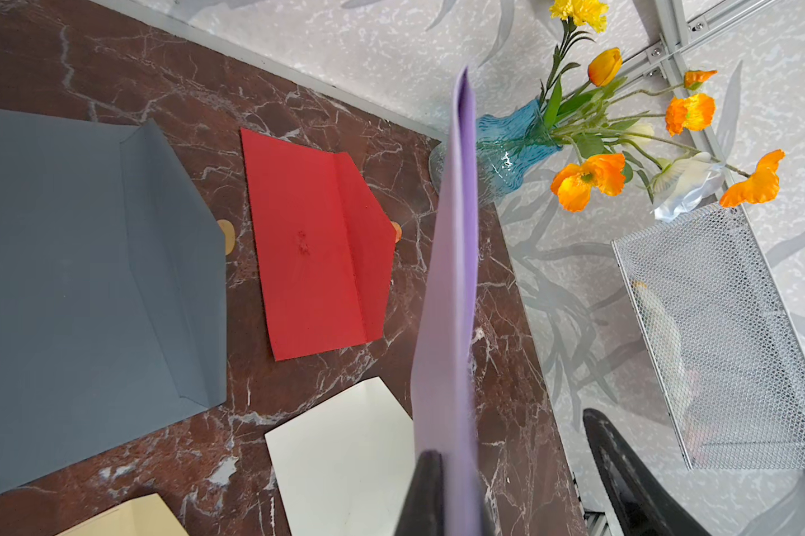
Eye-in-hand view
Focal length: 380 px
Confirm or deny: the red envelope at (323, 227) is wider than 30 centimeters.
[A] Yes
[B] No
[B] No
wondering how long the red envelope at (323, 227) is
[A] 45 centimeters
[B] 92 centimeters
[C] 22 centimeters
[D] 11 centimeters
[C] 22 centimeters
